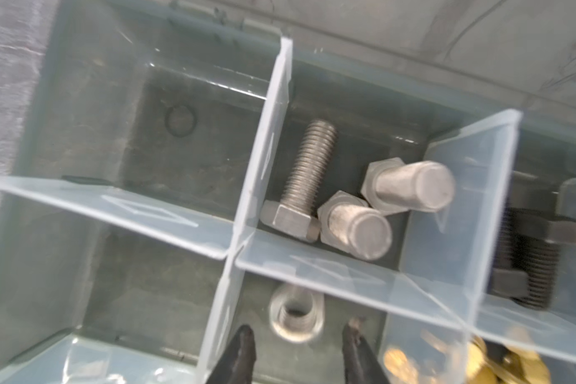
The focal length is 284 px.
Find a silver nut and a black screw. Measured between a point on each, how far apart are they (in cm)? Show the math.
Silver nut: pixel (295, 316), depth ≈ 13.4 cm
Black screw: pixel (528, 252), depth ≈ 12.5 cm
Offset in the image plane ≈ 10.7 cm
Depth offset = 13.4 - 12.5 = 0.9 cm
Distance = sqrt(offset in the image plane^2 + depth offset^2) = sqrt(10.7^2 + 0.9^2) = 10.7 cm
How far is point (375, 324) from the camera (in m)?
0.136
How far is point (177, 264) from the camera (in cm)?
13.3
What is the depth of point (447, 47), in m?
0.145
